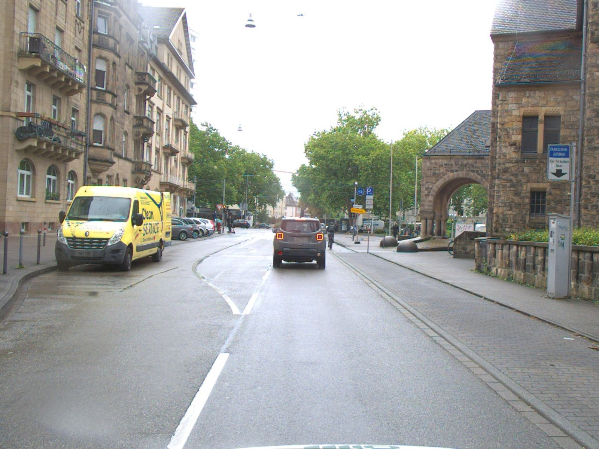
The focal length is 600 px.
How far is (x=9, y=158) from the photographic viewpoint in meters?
28.6

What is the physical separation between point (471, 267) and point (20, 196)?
22.2 m

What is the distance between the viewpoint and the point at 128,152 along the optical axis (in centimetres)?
5012

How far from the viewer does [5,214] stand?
94.2ft

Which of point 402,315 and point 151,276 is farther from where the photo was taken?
point 151,276

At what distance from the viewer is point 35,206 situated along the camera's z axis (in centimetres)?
3166

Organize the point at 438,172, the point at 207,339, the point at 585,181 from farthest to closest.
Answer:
the point at 438,172 → the point at 585,181 → the point at 207,339

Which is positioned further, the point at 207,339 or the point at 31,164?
the point at 31,164

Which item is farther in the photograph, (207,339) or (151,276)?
(151,276)

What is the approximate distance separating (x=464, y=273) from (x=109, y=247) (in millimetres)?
10669

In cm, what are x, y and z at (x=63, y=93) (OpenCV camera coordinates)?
(-1325, -702, 3444)

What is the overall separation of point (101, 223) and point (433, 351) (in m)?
12.6

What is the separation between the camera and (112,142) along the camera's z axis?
42530mm

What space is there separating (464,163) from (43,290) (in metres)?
38.8

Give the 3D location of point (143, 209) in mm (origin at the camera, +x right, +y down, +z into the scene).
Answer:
(-4961, -448, 19385)

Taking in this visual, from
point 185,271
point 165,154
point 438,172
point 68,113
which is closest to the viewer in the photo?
point 185,271

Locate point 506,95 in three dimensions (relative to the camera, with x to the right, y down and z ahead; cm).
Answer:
(821, -488, 2366)

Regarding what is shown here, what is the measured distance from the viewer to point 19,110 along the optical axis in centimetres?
2938

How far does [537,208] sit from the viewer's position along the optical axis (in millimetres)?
23363

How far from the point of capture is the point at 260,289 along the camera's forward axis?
13.5 m

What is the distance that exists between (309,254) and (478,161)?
30011 millimetres

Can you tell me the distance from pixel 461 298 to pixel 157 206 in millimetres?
12433

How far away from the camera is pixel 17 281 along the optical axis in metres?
13.4
